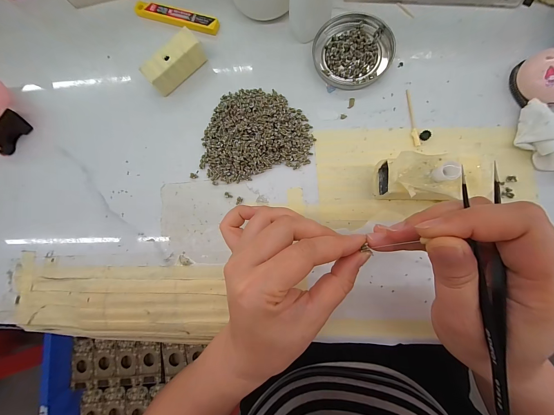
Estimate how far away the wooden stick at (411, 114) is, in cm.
23.0
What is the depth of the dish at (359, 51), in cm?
24.2
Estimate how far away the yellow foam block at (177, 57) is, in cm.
25.0
